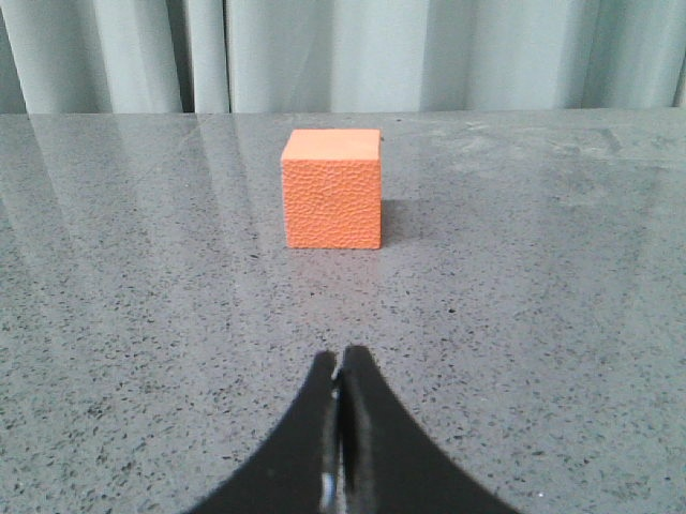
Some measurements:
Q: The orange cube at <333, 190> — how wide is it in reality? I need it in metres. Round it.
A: 0.06 m
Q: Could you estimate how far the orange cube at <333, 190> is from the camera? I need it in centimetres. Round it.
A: 32 cm
